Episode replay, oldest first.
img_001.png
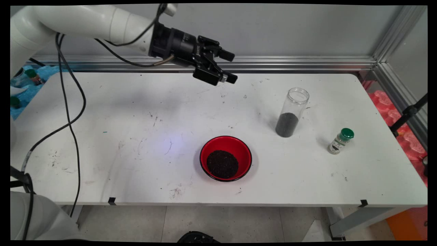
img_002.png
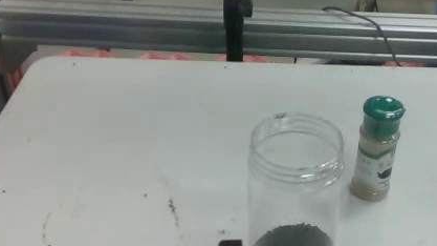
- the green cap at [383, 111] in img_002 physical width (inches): 1.3
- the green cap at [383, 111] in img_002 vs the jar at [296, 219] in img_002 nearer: jar
